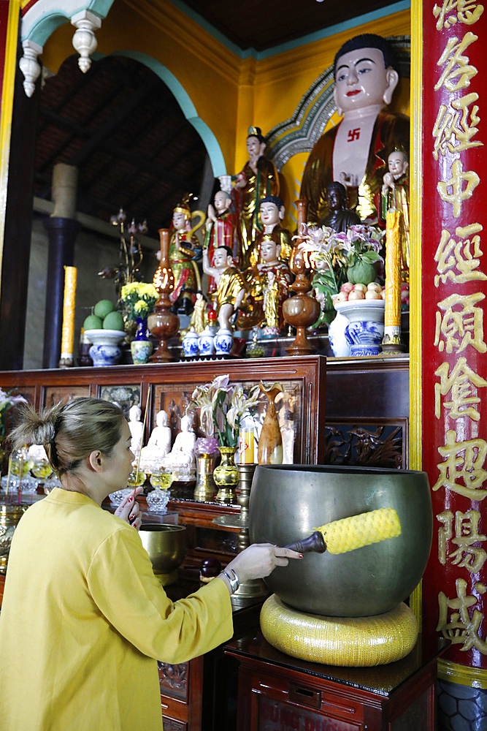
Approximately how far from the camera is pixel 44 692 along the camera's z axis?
98 centimetres

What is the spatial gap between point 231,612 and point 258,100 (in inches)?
161

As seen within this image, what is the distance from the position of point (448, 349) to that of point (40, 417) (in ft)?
3.57

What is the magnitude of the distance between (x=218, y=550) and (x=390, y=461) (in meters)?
0.62

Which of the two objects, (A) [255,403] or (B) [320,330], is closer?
(A) [255,403]

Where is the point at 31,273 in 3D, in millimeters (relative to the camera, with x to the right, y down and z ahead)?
(-2267, -989, 6539)

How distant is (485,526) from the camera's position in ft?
5.14

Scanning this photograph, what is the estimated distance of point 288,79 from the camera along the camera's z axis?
427 centimetres

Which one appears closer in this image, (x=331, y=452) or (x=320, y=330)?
(x=331, y=452)

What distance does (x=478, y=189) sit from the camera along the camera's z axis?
1.66 m

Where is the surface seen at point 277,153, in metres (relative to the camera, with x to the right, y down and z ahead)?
(0.24, -1.50, 4.31)

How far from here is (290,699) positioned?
1135 millimetres

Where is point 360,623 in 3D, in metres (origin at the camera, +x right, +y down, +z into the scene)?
(0.21, 0.46, 1.10)

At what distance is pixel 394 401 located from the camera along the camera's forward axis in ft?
6.47

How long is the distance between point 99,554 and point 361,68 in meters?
3.54

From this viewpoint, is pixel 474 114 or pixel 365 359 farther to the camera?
pixel 365 359

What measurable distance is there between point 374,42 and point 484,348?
276cm

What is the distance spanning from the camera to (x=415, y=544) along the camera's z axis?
110 cm

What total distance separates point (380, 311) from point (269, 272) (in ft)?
3.58

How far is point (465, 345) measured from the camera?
5.34ft

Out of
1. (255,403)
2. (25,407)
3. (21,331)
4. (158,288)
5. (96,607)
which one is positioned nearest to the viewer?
(96,607)

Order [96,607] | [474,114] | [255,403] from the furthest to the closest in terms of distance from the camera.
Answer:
[255,403] → [474,114] → [96,607]

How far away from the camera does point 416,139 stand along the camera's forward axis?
180 centimetres
